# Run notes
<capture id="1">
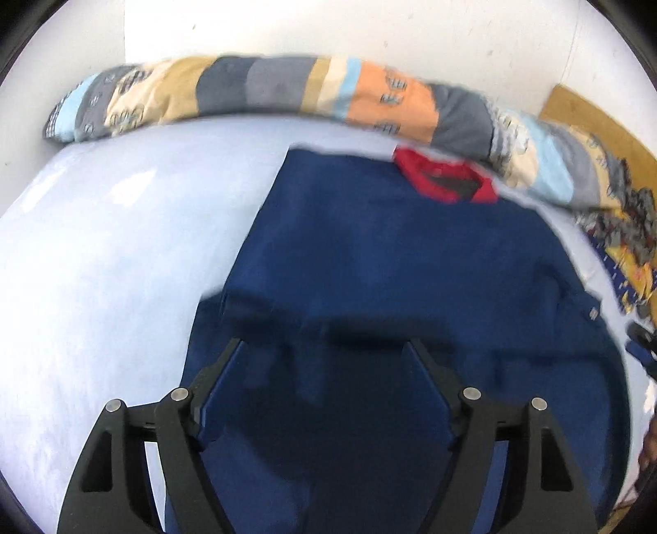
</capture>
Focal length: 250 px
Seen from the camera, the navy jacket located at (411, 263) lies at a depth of 20 cm.
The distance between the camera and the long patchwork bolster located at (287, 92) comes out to 37 cm.
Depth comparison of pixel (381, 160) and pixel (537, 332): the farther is pixel (381, 160).
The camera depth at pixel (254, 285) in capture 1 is 16 cm.
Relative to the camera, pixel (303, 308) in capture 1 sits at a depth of 16 cm.
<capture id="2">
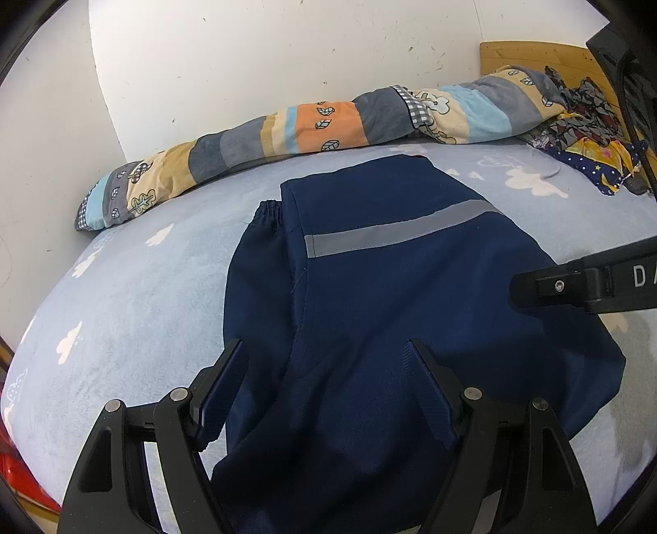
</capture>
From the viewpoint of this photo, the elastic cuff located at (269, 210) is 24 cm away.
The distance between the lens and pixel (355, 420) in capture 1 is 13 cm.
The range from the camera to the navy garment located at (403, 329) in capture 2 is 13 cm.
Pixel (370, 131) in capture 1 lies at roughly 43 cm from the camera.
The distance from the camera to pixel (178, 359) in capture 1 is 15 cm.
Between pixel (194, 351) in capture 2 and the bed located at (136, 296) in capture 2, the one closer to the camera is pixel (194, 351) in capture 2.
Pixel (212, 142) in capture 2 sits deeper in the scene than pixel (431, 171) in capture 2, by 31 cm.
